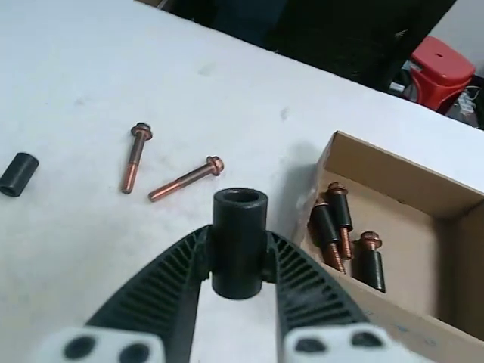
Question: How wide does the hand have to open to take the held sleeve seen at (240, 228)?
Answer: My estimate is 2.0 centimetres.

